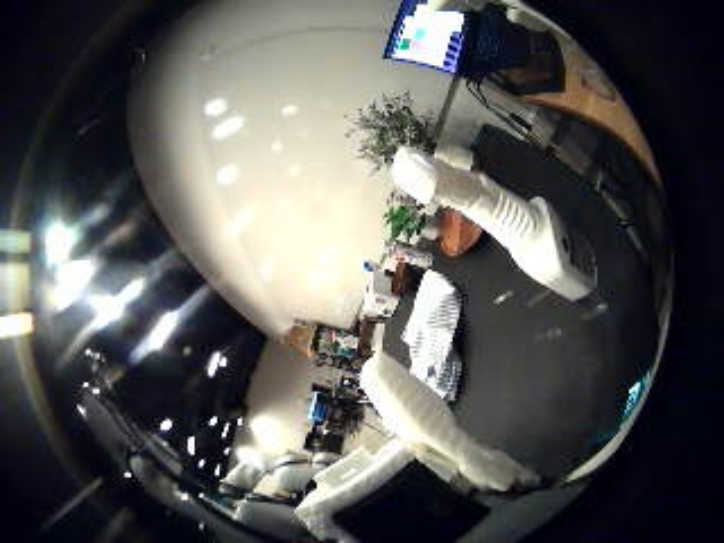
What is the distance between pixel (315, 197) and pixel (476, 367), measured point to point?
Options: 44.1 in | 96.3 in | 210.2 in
44.1 in
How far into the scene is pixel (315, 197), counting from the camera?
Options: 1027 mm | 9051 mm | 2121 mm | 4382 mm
1027 mm
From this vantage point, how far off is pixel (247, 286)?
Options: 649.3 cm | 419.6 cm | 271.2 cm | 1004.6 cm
271.2 cm
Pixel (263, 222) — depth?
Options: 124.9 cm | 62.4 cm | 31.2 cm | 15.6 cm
124.9 cm
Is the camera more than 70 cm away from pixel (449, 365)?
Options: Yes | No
No
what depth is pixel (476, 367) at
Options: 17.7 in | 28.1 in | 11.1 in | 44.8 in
11.1 in
